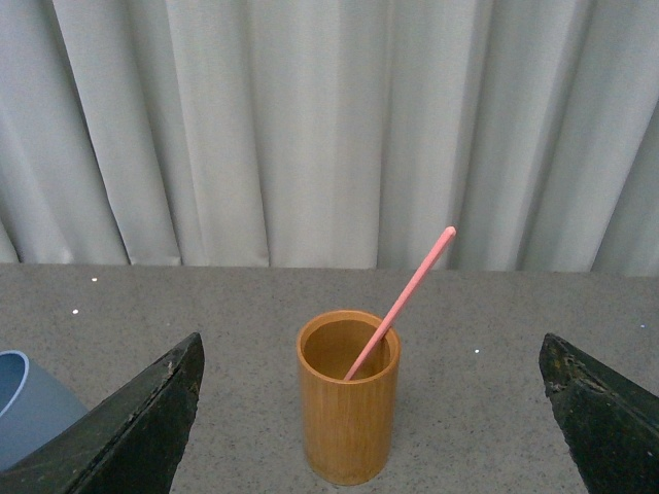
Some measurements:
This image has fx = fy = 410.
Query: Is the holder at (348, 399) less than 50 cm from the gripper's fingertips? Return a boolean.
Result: true
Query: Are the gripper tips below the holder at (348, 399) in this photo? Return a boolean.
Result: false
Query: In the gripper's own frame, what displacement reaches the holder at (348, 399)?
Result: 0.5 cm to the right, then 17.1 cm down, then 12.7 cm forward
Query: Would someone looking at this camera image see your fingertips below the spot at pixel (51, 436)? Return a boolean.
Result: false
